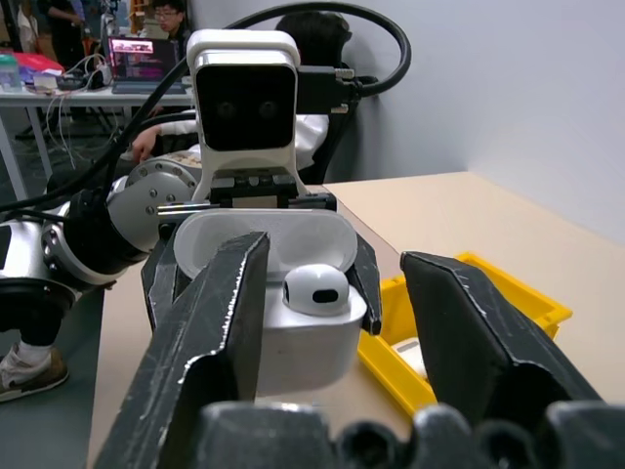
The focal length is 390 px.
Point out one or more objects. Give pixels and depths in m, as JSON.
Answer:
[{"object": "white case", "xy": [309, 354], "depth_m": 0.113}]

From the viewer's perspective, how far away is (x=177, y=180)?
23.6 centimetres

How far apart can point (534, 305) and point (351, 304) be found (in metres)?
0.32

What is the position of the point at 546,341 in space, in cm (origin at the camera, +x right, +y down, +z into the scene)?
(3.8, 1.7, 6.2)

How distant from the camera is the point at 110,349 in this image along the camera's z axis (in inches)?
14.50

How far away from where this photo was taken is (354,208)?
0.70m

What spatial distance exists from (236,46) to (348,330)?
0.11 metres

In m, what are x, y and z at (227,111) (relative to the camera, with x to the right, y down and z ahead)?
(-0.032, -0.049, 0.153)

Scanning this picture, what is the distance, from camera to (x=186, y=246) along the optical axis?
11.7 cm

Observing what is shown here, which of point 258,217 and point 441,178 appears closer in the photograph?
point 258,217

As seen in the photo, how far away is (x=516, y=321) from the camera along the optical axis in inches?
2.53

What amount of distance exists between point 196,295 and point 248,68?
0.344 feet

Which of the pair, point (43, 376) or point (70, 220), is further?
point (43, 376)

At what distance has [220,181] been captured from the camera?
16.9cm

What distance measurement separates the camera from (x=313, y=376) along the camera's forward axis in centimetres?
12.0

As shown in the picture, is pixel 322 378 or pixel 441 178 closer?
pixel 322 378

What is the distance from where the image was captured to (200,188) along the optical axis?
0.18 m
